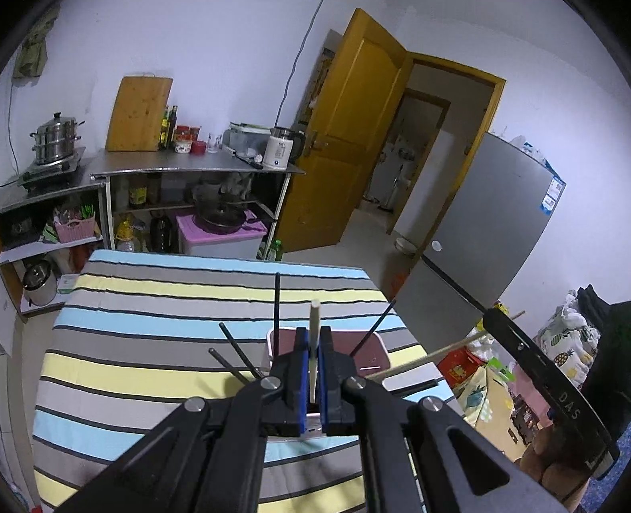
<question>closest to cam between point (493, 409) and point (327, 390)?</question>
<answer>point (327, 390)</answer>
<question>Identify whichever of point (366, 170) and point (215, 155) lies farther from the camera.</question>
<answer>point (366, 170)</answer>
<question>Is distance camera to point (470, 309) smaller than 20 inches? (Y/N)</question>
<answer>N</answer>
<question>How far from point (366, 170) is point (470, 309) in inches? A rough figure will do. Digits only.</question>
<answer>56</answer>
